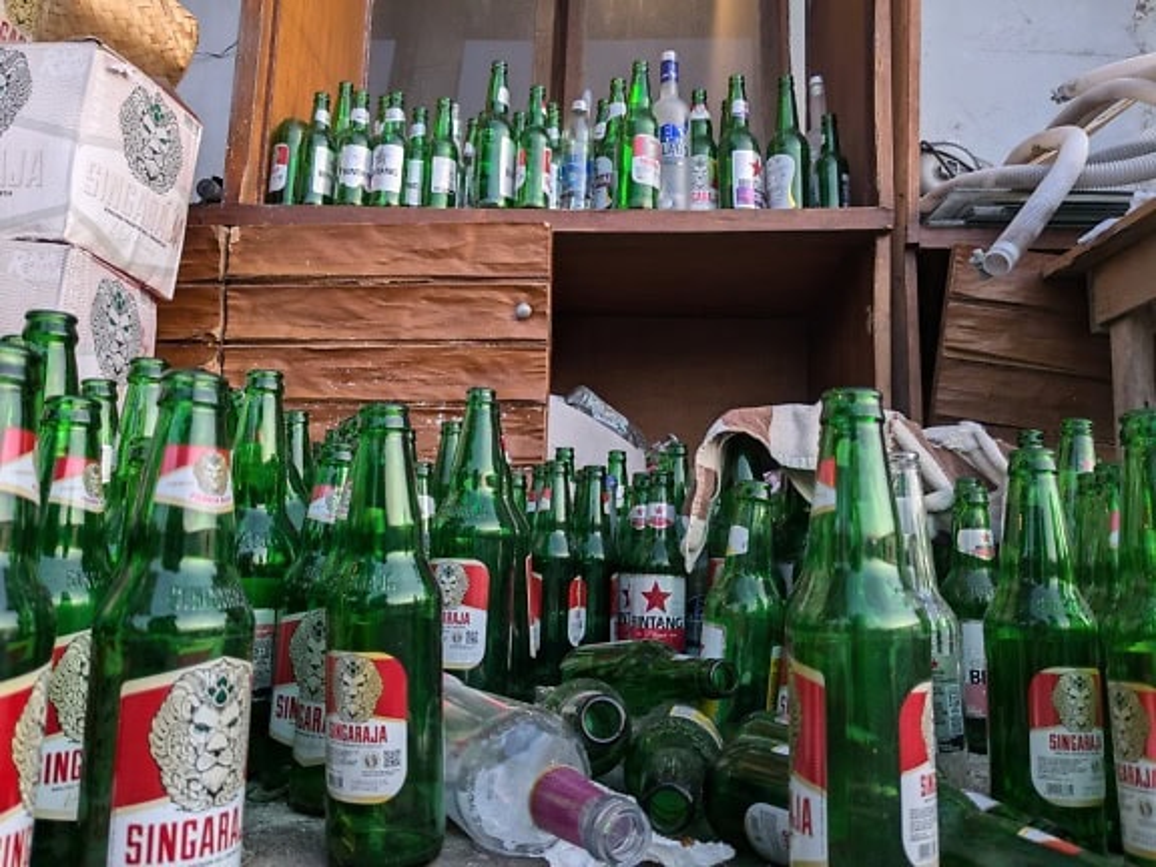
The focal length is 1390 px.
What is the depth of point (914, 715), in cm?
78.9
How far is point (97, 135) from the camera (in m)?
1.51
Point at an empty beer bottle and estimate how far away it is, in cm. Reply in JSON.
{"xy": [261, 554], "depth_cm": 104.4}
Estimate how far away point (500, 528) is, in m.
1.16
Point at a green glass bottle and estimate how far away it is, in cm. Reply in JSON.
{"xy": [71, 601], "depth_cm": 86.1}
